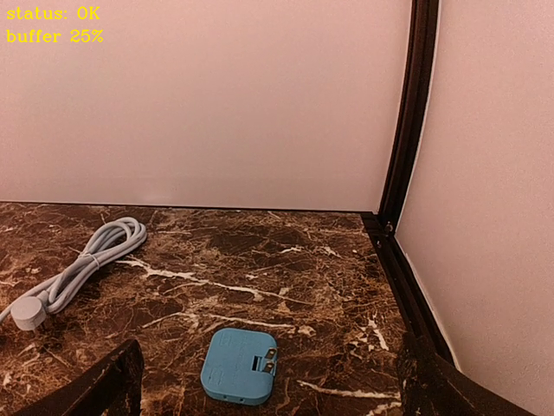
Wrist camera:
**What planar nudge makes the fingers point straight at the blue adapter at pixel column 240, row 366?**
Left: 2.4 centimeters, down: 11.9 centimeters

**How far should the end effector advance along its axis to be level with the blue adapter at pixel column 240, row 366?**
7.7 centimeters

